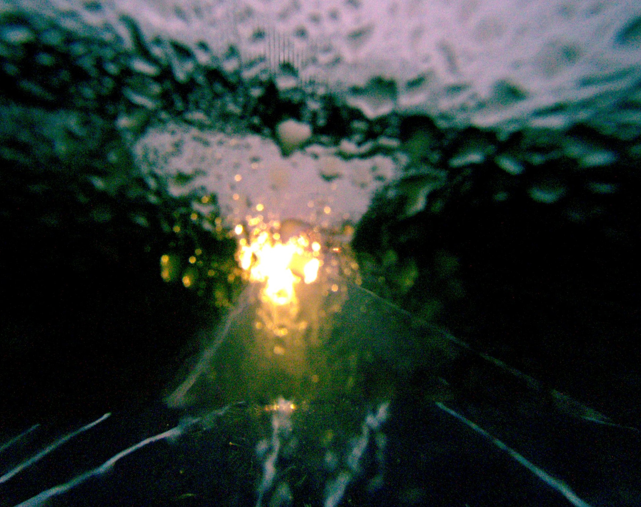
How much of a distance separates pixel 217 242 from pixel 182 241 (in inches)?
436

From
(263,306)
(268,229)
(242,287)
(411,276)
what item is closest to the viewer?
(268,229)

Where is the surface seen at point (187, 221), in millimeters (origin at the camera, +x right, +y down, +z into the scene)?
(-11233, -2699, 24096)

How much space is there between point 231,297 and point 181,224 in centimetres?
1318

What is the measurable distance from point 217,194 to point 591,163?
26.6 meters

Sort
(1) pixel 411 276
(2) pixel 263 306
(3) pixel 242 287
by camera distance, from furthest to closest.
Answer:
(1) pixel 411 276
(3) pixel 242 287
(2) pixel 263 306

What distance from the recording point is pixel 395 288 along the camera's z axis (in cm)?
1081

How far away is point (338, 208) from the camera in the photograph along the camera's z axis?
282 centimetres

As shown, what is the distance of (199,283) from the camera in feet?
40.5

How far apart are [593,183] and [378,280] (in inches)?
584

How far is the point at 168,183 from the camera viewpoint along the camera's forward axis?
151ft

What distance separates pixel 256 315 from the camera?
24.0 ft

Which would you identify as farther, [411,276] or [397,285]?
[411,276]

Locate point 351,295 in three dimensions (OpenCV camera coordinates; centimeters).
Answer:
(91, 130, 941)

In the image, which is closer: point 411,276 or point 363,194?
point 411,276

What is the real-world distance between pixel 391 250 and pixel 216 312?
31.7m

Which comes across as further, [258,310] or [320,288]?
[320,288]

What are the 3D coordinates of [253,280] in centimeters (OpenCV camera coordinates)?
(-355, 140, 1540)

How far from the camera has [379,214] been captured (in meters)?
44.6

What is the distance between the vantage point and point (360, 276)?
1473 cm

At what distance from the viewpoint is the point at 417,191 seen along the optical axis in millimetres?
36126

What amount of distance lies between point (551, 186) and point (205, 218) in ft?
78.6

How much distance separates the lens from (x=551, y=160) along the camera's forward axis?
14.4m
